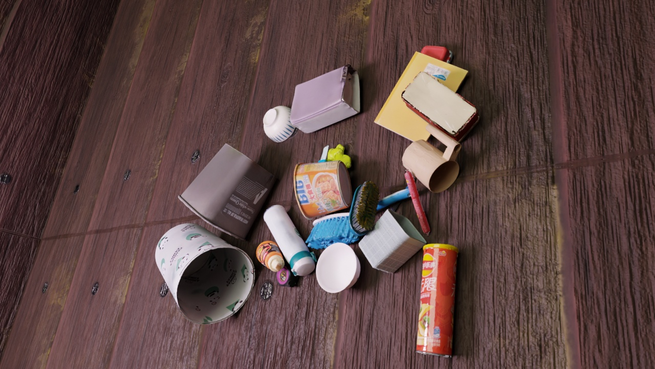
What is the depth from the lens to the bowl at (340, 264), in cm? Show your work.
Edges: (337, 242), (337, 292)
Real span parallel to the image plane ≈ 11.9 cm
Apparent span = 292 − 242 = 50 px
Focal length ≈ 470 px
Depth = focal length × real span / apparent span = 470 × 11.9 / 50 = 111.9 cm
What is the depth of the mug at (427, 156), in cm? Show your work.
Edges: (411, 142), (454, 181)
Real span parallel to the image plane ≈ 12.9 cm
Apparent span = √((454 − 411)² + (181 − 142)²) = 58 px
Depth = focal length × real span / apparent span = 470 × 12.9 / 58 = 104.5 cm
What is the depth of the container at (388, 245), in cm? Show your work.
Edges: (367, 260), (411, 221)
Real span parallel to the image plane ≈ 13.0 cm
Apparent span = √((411 − 367)² + (260 − 221)²) = 59 px
Depth = focal length × real span / apparent span = 470 × 13.0 / 59 = 103.6 cm
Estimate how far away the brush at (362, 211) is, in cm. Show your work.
Edges: (369, 181), (359, 234)
Real span parallel to the image plane ≈ 12.5 cm
Apparent span = √((369 − 359)² + (234 − 181)²) = 54 px
Depth = focal length × real span / apparent span = 470 × 12.5 / 54 = 108.8 cm
